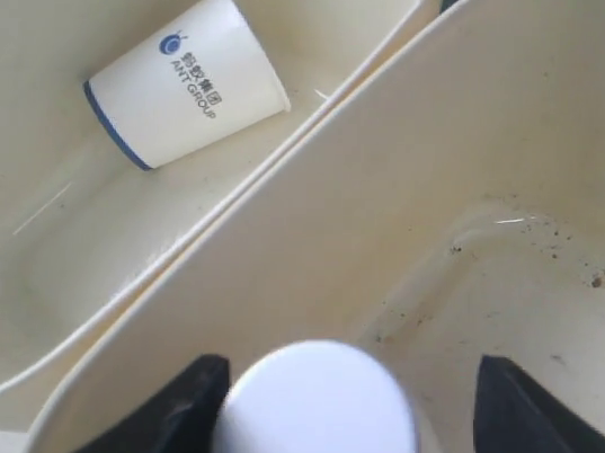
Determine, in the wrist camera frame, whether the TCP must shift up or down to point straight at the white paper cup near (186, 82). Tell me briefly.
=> Up.
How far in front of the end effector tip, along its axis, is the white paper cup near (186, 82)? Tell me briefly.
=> It's 7.2 inches.
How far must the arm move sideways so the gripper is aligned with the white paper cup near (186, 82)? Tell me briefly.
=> Probably 3.2 inches left.
